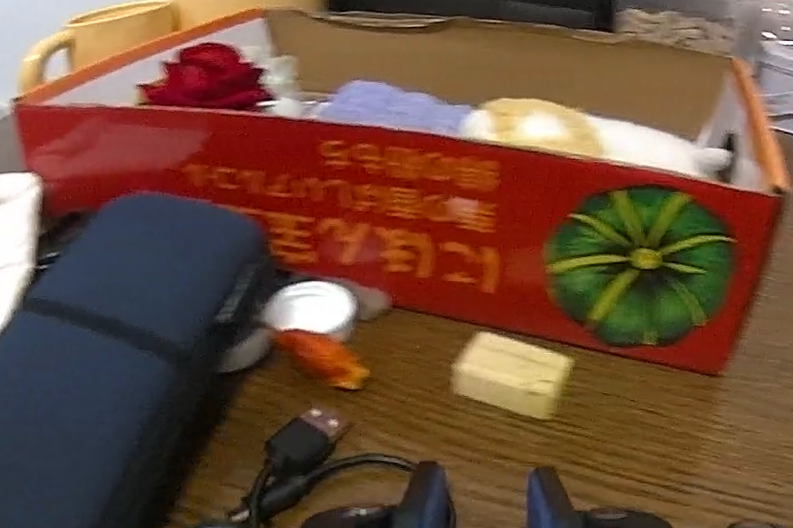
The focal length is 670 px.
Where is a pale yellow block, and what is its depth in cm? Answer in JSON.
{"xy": [512, 375], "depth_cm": 20.0}
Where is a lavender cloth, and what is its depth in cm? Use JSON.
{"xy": [399, 104], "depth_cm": 33.7}
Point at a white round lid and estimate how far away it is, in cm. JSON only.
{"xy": [309, 311], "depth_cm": 22.3}
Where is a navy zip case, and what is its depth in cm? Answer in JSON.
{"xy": [90, 376], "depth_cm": 15.5}
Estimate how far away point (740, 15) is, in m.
0.475
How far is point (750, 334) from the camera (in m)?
0.248
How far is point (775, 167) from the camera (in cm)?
19.6
